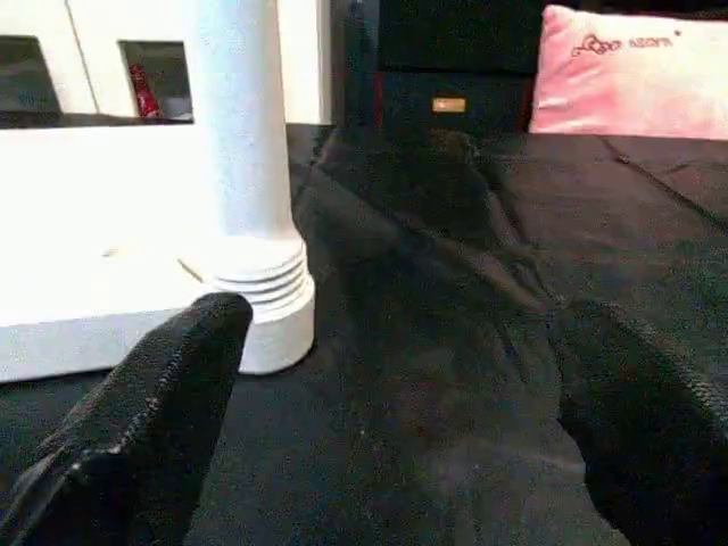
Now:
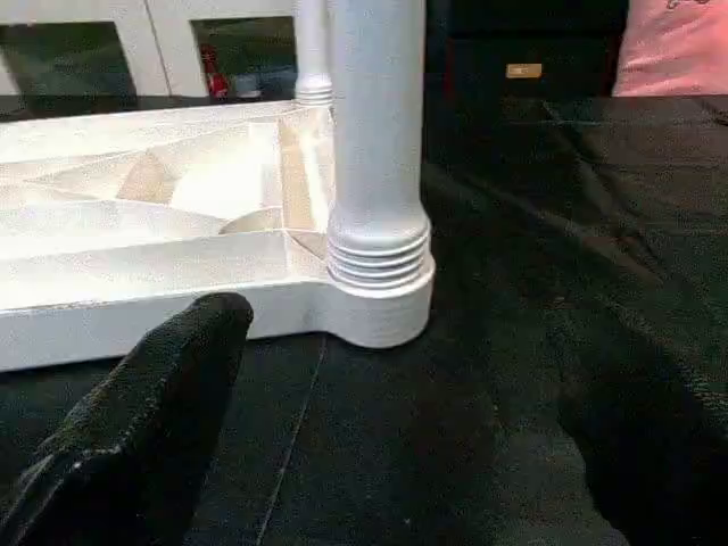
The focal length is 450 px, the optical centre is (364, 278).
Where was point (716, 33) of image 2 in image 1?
[615, 80]
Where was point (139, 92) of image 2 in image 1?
[64, 109]
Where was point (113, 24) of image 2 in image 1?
[36, 39]
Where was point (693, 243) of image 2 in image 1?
[577, 270]
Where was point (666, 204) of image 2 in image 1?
[559, 233]
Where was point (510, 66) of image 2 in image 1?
[435, 100]
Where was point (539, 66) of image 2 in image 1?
[462, 101]
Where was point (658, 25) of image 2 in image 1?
[565, 70]
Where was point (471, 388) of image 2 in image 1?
[342, 414]
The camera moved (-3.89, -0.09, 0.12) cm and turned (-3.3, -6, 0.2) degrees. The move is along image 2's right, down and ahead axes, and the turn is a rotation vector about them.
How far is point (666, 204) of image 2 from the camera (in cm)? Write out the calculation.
In image 1: (559, 233)
Lens distortion: small
Without the rotation = (559, 233) rotated by (3.3, 6, -0.2) degrees = (619, 203)
Shift in x = 619 − 666 = -47 px
Pixels from centre = 619 − 364 = 255 px
Depth = (focal length × move right − pixels from centre × move ahead) / shift = (450 × (-3.89) − 255 × 0.12) / (-47) = (-1750.5 − 30.6) / (-47) = -1781.1 / (-47) = 37.9 cm
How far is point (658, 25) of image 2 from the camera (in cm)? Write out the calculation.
In image 1: (565, 70)
Lens distortion: small
Without the rotation = (565, 70) rotated by (3.3, 6, -0.2) degrees = (631, 24)
Shift in x = 631 − 658 = -27 px
Pixels from centre = 631 − 364 = 267 px
Depth = (focal length × move right − pixels from centre × move ahead) / shift = (450 × (-3.89) − 267 × 0.12) / (-27) = (-1750.5 − 32.04) / (-27) = -1782.54 / (-27) = 66.0 cm
